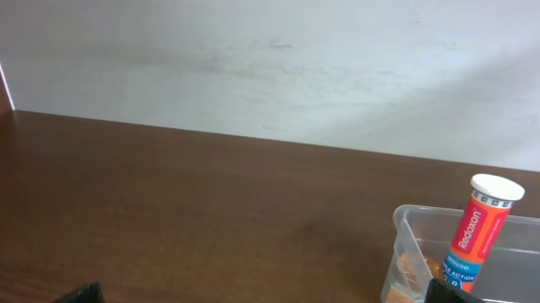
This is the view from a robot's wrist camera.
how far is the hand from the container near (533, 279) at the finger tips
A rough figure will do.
13 inches from the fingertips.
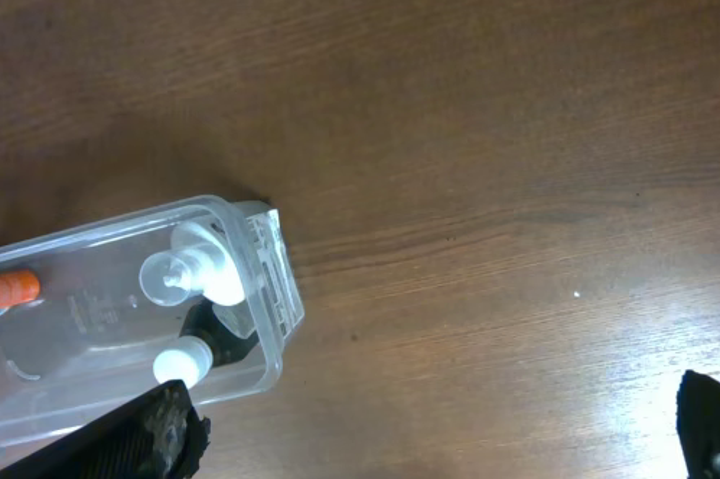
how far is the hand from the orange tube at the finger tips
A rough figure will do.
17 inches from the fingertips.
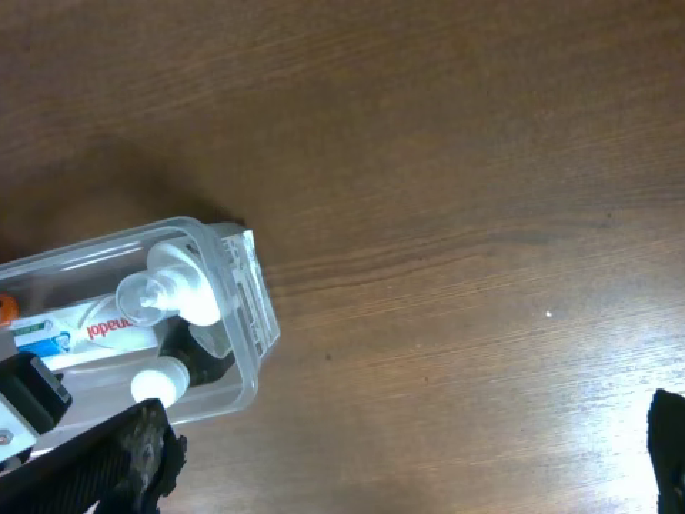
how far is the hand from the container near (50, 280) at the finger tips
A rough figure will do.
17 inches from the fingertips.
